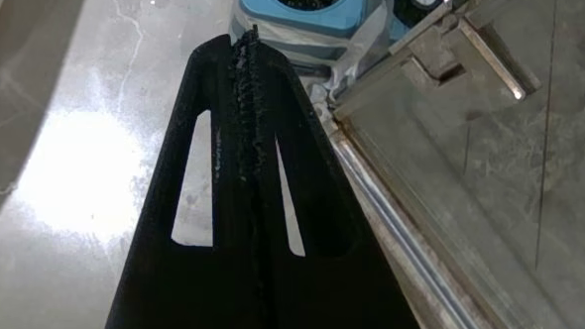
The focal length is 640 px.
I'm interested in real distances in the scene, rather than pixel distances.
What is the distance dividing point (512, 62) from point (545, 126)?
4.9cm

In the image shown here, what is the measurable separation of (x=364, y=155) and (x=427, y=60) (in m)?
0.233

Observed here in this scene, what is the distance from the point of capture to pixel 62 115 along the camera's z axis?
63.7 cm

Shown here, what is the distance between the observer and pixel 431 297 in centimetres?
65.0

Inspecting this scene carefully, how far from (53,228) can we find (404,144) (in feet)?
1.137

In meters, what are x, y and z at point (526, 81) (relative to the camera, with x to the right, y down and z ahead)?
(0.122, -0.046, 0.365)

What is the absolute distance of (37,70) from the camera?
0.635 meters

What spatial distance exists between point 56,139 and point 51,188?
0.168 feet

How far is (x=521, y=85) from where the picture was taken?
0.365 metres

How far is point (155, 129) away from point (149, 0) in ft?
0.475

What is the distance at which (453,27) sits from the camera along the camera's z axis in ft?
1.211

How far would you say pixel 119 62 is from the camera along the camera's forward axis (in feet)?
2.157

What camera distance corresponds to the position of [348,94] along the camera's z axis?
57.5cm

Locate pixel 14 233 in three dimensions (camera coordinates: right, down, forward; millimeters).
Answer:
(-278, 71, 612)

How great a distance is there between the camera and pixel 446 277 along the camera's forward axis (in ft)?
2.108

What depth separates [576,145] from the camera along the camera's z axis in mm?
383

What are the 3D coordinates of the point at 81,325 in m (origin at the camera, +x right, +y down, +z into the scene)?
(-0.206, 0.158, 0.618)
